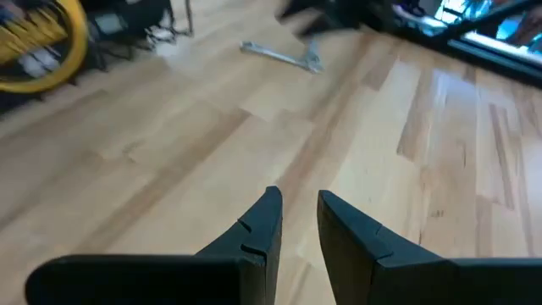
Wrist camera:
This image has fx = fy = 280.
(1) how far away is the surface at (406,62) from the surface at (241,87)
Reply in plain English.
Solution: From the surface at (241,87) to the surface at (406,62) it is 30.5cm.
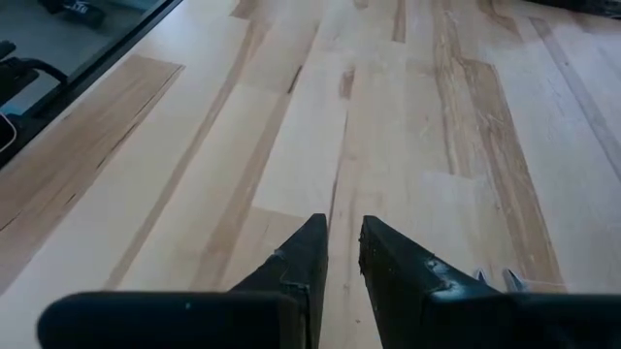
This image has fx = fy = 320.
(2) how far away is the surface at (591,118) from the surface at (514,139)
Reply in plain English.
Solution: From the surface at (514,139) to the surface at (591,118) it is 9.3cm.
